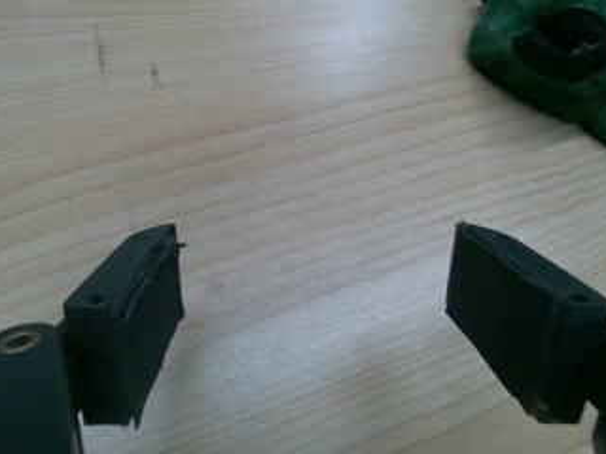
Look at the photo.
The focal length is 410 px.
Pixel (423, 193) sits 161 mm from the camera.
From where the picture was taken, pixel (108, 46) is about 177 mm away.
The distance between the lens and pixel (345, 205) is 153 mm.
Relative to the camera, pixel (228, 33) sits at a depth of 192 mm.
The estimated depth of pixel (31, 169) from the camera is 142 mm.
